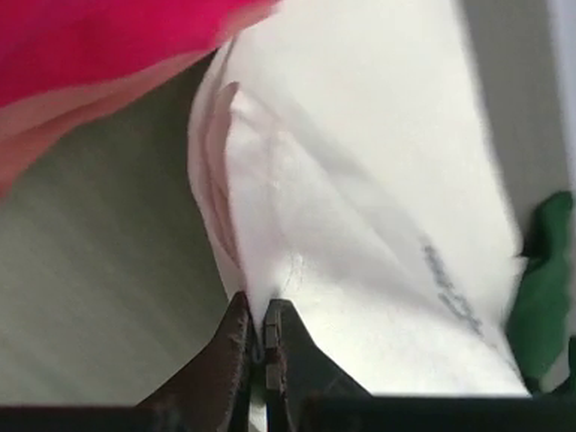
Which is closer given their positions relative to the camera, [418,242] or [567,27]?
[418,242]

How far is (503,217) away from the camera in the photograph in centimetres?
50.9

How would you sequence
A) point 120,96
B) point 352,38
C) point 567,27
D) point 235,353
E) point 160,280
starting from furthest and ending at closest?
point 567,27, point 352,38, point 160,280, point 120,96, point 235,353

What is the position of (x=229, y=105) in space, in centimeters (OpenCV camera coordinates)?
(-2.2, -4.1, 22.1)

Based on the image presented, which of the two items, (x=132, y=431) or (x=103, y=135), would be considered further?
(x=103, y=135)

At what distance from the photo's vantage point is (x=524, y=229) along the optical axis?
0.567 m

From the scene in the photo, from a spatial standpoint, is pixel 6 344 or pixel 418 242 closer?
pixel 6 344

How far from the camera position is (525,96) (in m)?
0.510

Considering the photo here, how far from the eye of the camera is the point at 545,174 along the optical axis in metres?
0.574

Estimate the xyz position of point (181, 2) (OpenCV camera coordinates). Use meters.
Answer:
(-0.032, -0.064, 0.177)

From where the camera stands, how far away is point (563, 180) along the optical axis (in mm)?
612

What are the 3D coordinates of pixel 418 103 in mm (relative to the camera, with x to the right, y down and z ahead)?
(87, -75, 396)

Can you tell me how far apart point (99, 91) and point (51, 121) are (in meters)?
0.019

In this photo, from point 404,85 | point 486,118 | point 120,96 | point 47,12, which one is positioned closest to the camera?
point 47,12

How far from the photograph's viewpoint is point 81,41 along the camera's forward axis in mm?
163

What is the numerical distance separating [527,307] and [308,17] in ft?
1.295

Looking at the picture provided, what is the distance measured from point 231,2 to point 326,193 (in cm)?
10.3

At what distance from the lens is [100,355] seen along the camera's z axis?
265mm

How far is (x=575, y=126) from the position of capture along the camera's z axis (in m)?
0.592

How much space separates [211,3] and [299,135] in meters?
0.135

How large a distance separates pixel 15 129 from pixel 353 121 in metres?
0.213

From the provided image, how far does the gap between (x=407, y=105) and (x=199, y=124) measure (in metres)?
0.178

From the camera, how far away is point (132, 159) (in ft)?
0.844
